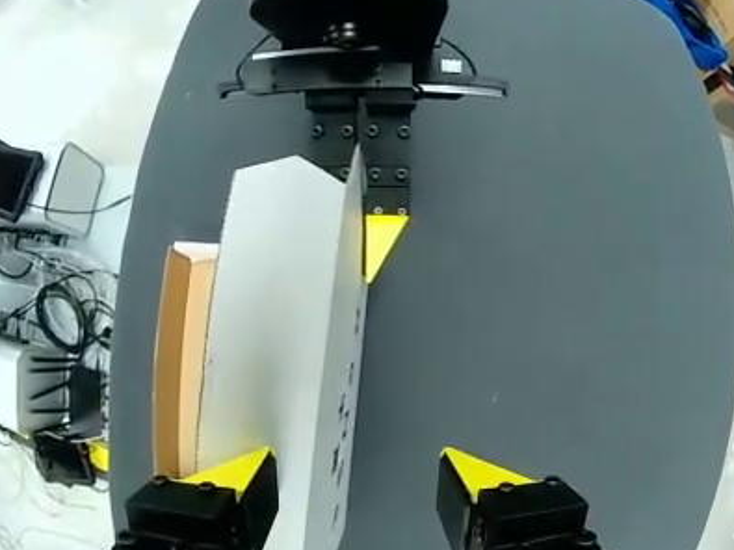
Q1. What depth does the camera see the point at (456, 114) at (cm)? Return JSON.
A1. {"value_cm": 32.9}

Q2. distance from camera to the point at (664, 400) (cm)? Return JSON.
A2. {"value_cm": 30.8}

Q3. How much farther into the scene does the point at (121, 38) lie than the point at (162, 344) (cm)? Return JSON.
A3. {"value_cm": 88.7}

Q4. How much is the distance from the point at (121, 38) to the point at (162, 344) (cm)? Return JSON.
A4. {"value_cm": 159.9}

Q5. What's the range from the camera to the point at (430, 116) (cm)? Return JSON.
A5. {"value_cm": 32.7}

